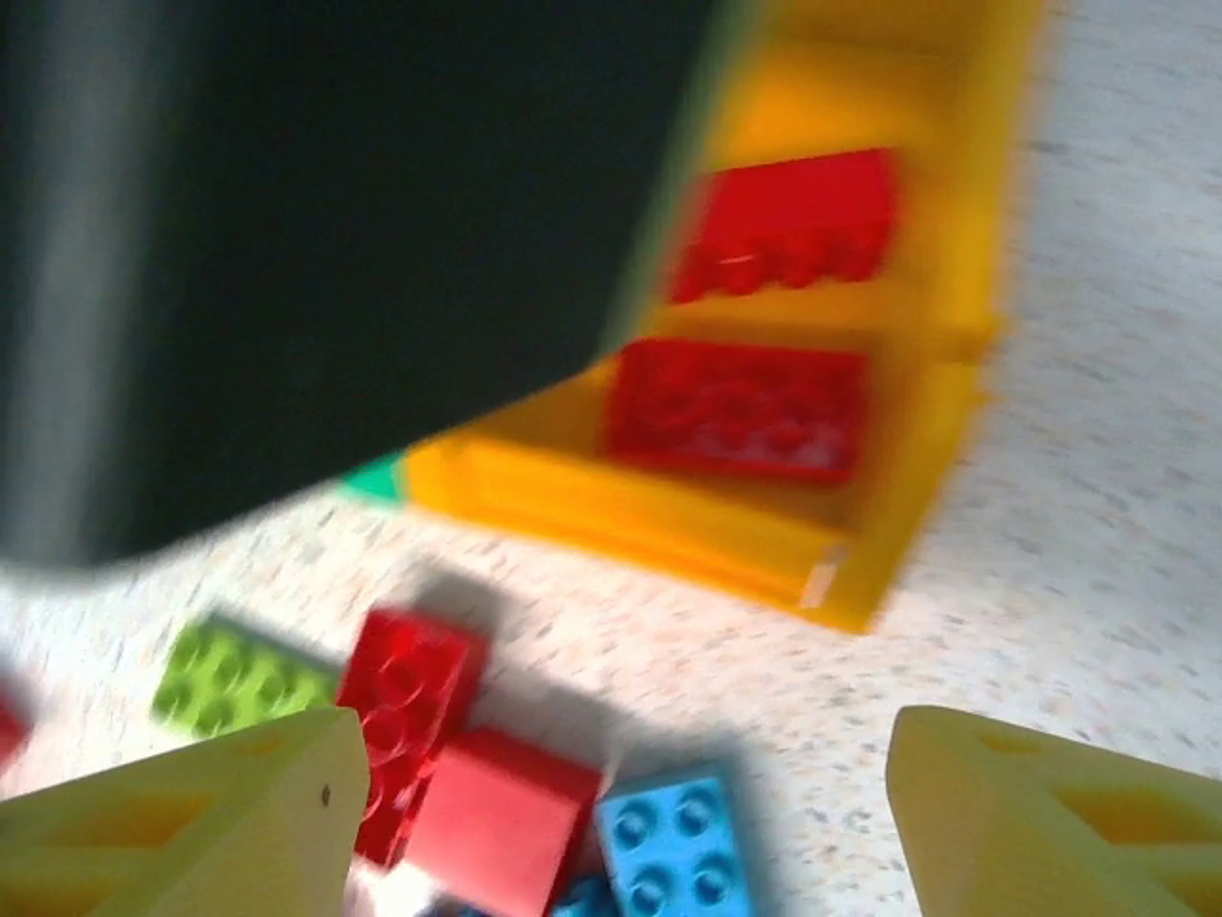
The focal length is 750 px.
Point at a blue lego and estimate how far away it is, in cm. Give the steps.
Pixel: (669, 839)
Opposite edges: (609, 869), (735, 839)
Span in the image = sqrt((735 - 609)^2 + (869 - 839)^2) = 130 px
Real span ≈ 3.3 cm
Distance = focal length * real span / span in the image = 750 * 3.3 / 130 = 19.0 cm
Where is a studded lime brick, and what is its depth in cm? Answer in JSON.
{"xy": [226, 682], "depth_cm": 22.5}
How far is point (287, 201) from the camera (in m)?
0.032
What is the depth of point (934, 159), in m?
0.213
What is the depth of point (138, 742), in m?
0.239
